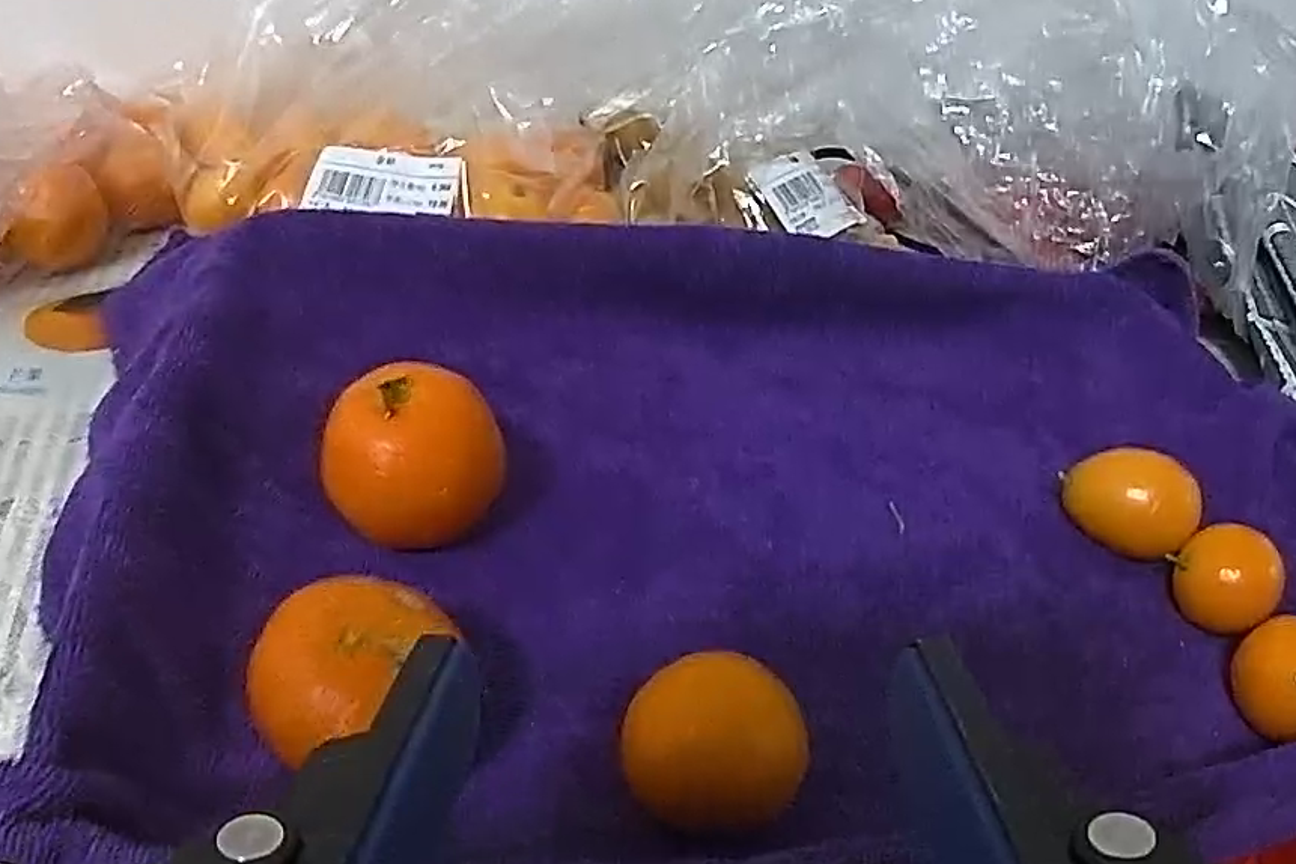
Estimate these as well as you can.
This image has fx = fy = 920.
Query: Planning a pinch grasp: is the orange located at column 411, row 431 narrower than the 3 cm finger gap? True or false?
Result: false
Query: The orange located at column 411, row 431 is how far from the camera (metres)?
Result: Roughly 0.191 m.
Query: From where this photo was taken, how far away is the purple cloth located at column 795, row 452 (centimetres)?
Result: Estimated at 26.0 cm.
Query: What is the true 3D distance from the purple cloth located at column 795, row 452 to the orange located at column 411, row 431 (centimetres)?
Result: I get 11.3 cm.
